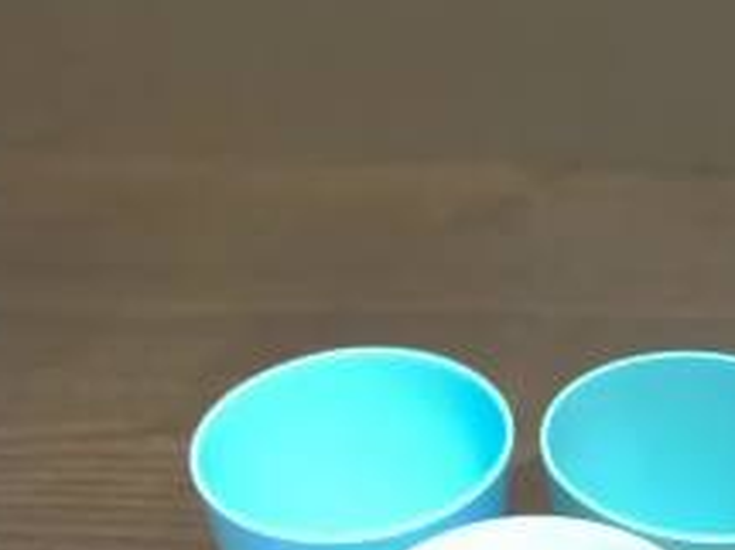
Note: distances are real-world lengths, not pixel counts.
Pixel column 521, row 380 and pixel column 100, row 548 are 16.2cm apart.
Pixel column 100, row 548 sits 37.6cm from the camera.
Pixel column 521, row 380 appears at a camera distance of 43.6cm.
For pixel column 418, row 449 versus pixel column 589, row 230, closer to the camera is pixel column 418, row 449.
In the real scene, pixel column 569, row 223 and pixel column 661, row 319 are separated by 10.1cm, point to point.
